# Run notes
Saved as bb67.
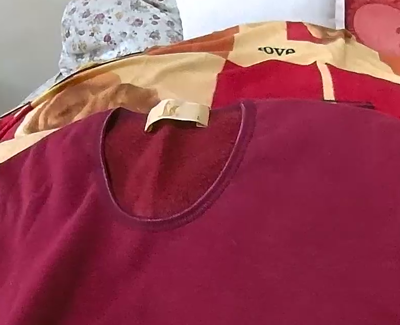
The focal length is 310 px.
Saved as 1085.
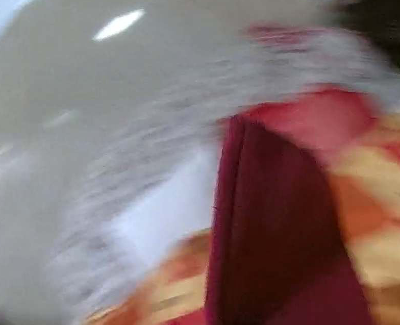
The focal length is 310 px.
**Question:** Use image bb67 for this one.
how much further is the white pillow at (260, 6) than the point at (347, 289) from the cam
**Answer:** 55.2 cm

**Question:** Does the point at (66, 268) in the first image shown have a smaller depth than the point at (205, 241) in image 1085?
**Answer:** Yes

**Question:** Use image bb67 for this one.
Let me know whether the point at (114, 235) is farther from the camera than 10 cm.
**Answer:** Yes

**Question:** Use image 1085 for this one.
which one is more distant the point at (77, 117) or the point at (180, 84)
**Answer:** The point at (77, 117)

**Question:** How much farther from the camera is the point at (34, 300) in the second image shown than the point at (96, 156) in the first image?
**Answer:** 125.3 cm

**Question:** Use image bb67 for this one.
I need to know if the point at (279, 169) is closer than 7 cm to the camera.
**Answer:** No

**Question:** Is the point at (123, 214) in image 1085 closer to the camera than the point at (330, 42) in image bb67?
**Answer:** No

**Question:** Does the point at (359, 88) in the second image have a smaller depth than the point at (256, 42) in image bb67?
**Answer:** No

